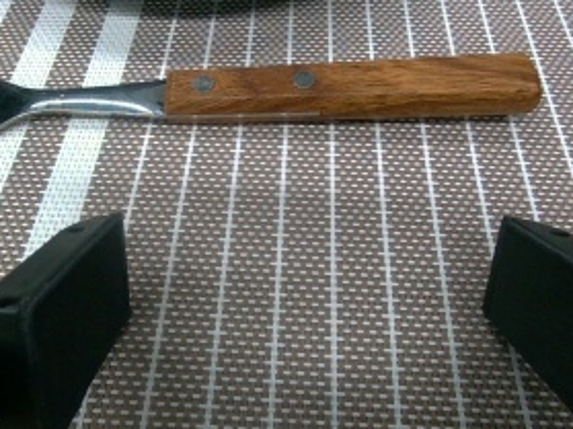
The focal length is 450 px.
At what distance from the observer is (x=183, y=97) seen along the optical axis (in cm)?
11.5

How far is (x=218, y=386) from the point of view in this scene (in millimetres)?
92

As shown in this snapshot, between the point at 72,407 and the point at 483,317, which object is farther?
the point at 483,317

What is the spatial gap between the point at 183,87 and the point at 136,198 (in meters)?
0.032

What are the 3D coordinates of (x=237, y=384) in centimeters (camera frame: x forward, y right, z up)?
(9.2, -1.0, -3.6)

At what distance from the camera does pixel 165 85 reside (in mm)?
118

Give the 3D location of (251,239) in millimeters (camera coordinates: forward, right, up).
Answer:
(108, -9, -6)

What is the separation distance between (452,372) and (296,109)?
73 millimetres

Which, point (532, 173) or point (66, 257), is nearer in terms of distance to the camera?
point (66, 257)

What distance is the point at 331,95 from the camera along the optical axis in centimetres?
11.7

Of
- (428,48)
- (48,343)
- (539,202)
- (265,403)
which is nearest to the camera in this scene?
(48,343)

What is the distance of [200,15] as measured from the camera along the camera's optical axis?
147 millimetres

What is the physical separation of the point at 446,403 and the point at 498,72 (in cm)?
8.5

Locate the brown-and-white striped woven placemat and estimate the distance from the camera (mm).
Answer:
(270,228), 110 mm

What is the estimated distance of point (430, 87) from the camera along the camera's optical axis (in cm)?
11.9

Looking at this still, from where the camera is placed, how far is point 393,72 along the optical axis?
0.395ft

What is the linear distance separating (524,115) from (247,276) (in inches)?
3.62

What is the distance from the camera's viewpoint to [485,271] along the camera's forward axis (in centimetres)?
10.7
